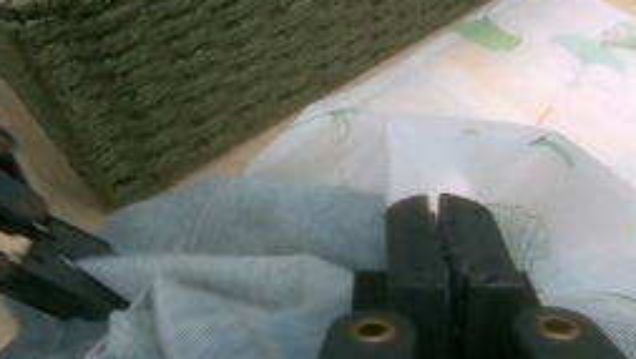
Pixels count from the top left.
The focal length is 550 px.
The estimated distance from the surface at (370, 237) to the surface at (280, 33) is 15.8 cm.
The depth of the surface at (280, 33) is 28.7 cm.
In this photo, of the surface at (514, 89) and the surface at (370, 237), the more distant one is the surface at (514, 89).
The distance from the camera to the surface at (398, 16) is 33.7 cm.
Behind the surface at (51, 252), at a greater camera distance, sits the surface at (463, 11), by 19.5 cm.
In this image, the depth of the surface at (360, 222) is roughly 16.6 cm.
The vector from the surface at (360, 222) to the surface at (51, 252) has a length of 9.9 cm.
